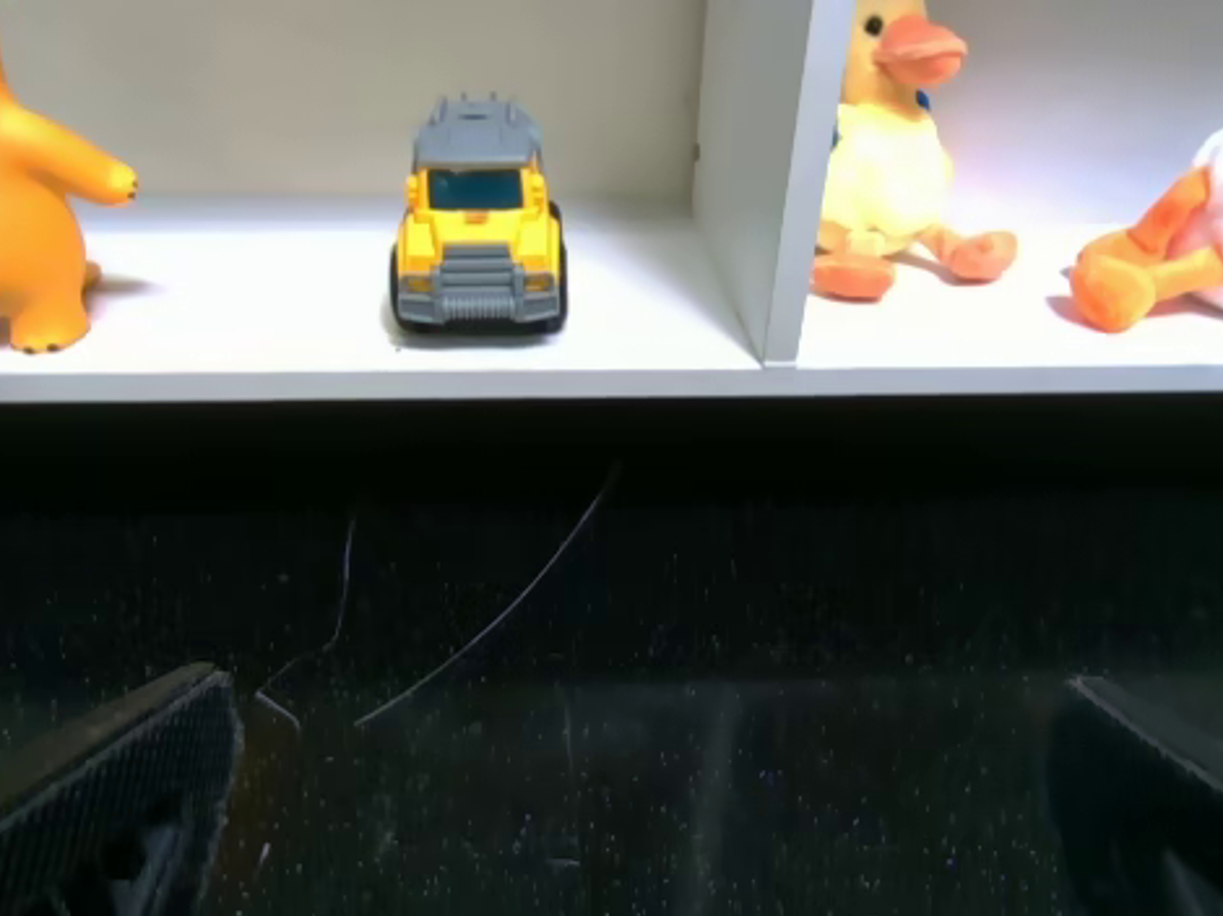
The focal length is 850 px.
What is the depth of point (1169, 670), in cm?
31.0
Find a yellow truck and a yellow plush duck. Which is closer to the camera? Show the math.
Yellow truck: pixel (477, 277), depth ≈ 28.2 cm
Yellow plush duck: pixel (893, 167), depth ≈ 33.6 cm
Depths: 28.2 < 33.6
Closer: yellow truck
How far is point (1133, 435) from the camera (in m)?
0.448
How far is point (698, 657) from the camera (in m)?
0.313
